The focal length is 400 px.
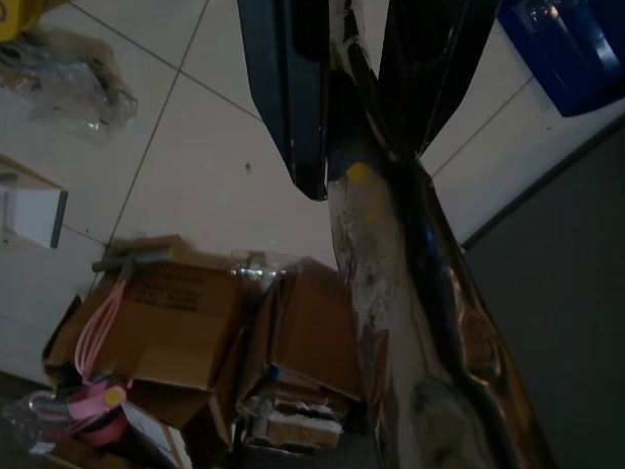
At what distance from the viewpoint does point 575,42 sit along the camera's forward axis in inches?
28.06

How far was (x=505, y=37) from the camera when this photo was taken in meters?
0.72

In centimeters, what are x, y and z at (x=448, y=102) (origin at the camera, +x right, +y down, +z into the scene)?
(2.5, -2.4, 7.3)

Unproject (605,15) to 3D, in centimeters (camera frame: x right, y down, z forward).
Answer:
(49.3, -36.8, 67.8)

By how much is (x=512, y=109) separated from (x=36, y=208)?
1128 mm

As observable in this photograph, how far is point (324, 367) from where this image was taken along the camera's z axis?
0.95 metres

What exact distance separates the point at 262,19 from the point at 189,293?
41.43 inches

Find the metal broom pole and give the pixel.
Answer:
(378,252)

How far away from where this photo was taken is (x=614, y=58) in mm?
718

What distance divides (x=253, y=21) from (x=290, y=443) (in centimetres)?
100.4

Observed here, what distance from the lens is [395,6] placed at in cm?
6.9

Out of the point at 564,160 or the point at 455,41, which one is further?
the point at 564,160

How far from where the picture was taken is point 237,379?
101.9 cm

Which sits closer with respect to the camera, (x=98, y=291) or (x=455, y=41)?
(x=455, y=41)

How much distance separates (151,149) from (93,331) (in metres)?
0.43

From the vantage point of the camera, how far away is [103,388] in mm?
827

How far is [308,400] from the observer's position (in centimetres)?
92.3
